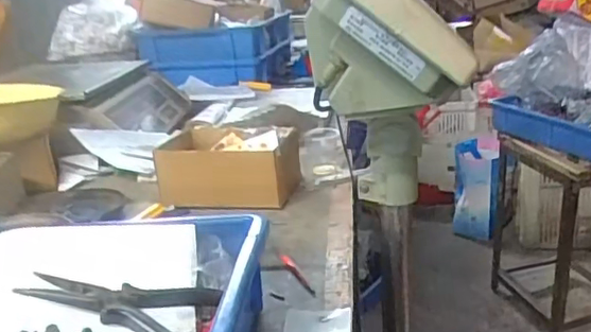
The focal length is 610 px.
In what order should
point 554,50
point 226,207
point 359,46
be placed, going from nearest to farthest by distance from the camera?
point 359,46 < point 226,207 < point 554,50

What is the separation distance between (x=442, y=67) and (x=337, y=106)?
0.103 m

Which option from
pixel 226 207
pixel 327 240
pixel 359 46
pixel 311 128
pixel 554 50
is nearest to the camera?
pixel 359 46

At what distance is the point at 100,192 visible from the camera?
77.3 centimetres

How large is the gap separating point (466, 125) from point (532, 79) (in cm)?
78.9

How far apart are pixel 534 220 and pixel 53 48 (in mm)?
1381

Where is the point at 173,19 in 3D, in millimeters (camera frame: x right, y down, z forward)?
(-252, -306, 1364)

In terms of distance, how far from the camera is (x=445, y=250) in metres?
1.795

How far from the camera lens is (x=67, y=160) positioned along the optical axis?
86.7cm

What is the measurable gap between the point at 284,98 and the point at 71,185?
571 millimetres

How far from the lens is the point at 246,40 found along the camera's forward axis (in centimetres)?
132.7

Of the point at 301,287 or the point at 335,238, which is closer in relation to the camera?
the point at 301,287

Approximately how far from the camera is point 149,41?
4.435ft

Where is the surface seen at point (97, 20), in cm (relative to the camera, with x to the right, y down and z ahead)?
(-40.6, -29.8, 136.2)

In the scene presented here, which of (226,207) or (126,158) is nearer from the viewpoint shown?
(226,207)

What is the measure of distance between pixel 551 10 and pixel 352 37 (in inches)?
63.99

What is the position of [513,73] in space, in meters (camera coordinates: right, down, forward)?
(0.540, -0.230, 1.486)

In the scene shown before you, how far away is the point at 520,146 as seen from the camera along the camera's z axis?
4.592 ft

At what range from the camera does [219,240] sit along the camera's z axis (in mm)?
500

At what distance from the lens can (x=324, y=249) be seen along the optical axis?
0.599 m

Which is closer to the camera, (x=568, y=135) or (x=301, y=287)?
(x=301, y=287)

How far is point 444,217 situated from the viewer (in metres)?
2.187

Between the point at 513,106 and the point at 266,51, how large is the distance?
59.6 cm
